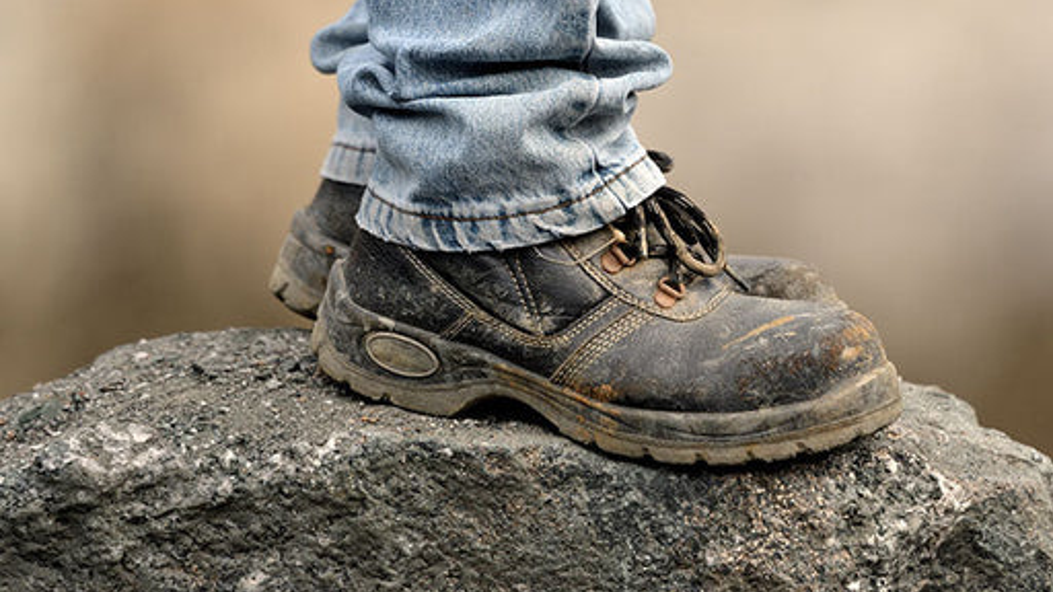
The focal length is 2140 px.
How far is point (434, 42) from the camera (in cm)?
108.8
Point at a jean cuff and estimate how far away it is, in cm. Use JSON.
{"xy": [513, 216], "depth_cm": 109.6}
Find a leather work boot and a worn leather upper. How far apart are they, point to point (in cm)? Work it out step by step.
Leather work boot: pixel (609, 340), depth: about 109.6 cm
Worn leather upper: pixel (626, 321), depth: about 110.3 cm
Gap in the image plane: about 1.2 cm
Depth gap = 110.3 - 109.6 = 0.7 cm
Straight-line distance = sqrt(gap in the image plane^2 + depth gap^2) = sqrt(1.2^2 + 0.7^2) = 1.4 cm
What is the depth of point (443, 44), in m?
1.084
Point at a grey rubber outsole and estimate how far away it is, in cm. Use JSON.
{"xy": [587, 414], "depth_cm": 109.9}
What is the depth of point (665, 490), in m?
1.094
